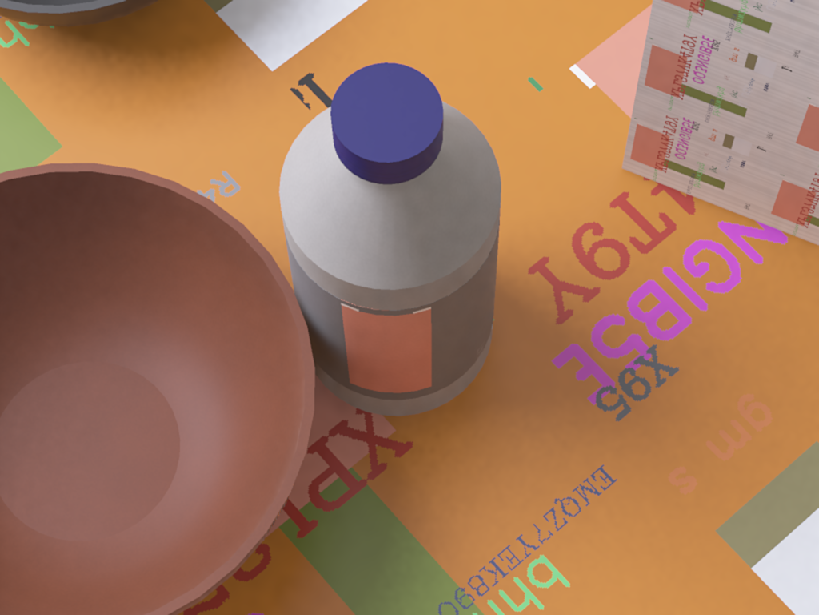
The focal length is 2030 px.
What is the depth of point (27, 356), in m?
0.66
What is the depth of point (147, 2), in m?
0.69
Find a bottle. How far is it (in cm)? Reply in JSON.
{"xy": [393, 242], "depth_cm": 55.7}
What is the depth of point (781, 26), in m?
0.58
